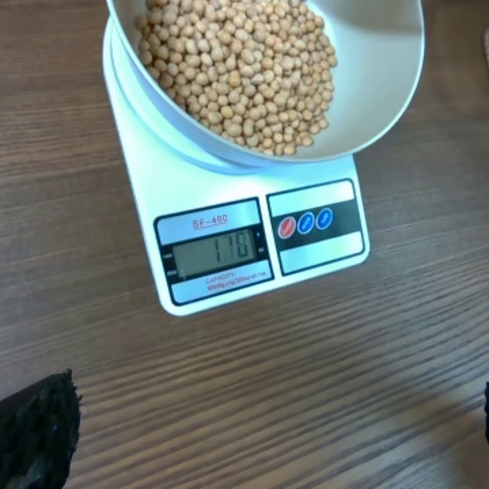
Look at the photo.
Q: fingers to the scale at (251, 228) how far
Report lengths in meters.
A: approx. 0.197 m
Q: fingers to the bowl at (375, 27) how far
Report lengths in meters.
A: approx. 0.248 m
